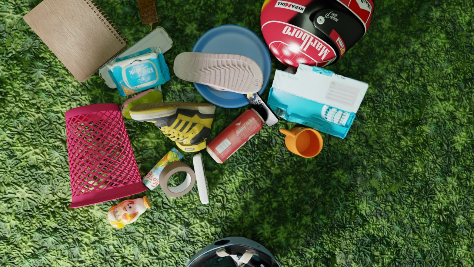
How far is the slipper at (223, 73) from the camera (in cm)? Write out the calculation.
Edge pixels: (173, 61), (263, 79)
True size across the line of sight ≈ 23.9 cm
Size in pixels = √((263 − 173)² + (79 − 61)²) = 92 px
Focal length ≈ 340 px
Depth = focal length × true size ÷ size in pixels = 340 × 23.9 ÷ 92 = 88.3 cm
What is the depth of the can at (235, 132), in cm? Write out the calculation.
Edge pixels: (211, 157), (259, 114)
True size across the line of sight ≈ 17.4 cm
Size in pixels = √((259 − 211)² + (157 − 114)²) = 64 px
Depth = focal length × true size ÷ size in pixels = 340 × 17.4 ÷ 64 = 92.4 cm
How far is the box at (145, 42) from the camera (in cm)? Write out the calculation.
Edge pixels: (104, 81), (168, 34)
True size across the line of sight ≈ 20.9 cm
Size in pixels = √((168 − 104)² + (81 − 34)²) = 79 px
Depth = focal length × true size ÷ size in pixels = 340 × 20.9 ÷ 79 = 89.9 cm
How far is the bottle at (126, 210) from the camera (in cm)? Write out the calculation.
Edge pixels: (109, 221), (149, 200)
True size across the line of sight ≈ 12.1 cm
Size in pixels = √((149 − 109)² + (221 − 200)²) = 45 px
Depth = focal length × true size ÷ size in pixels = 340 × 12.1 ÷ 45 = 91.4 cm
